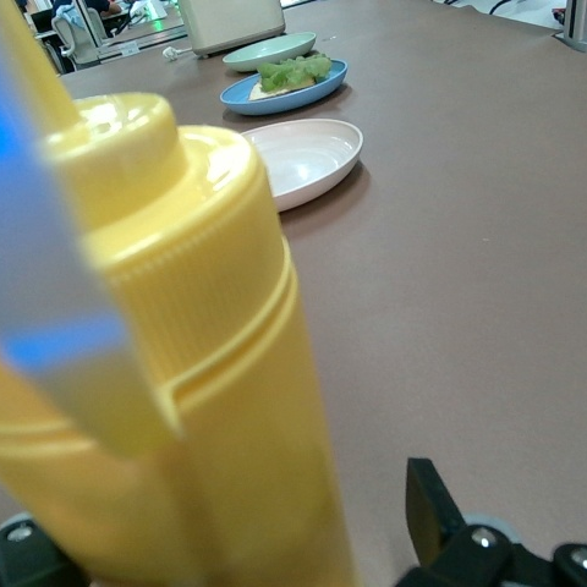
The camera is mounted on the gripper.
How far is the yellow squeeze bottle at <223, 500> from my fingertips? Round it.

8 cm

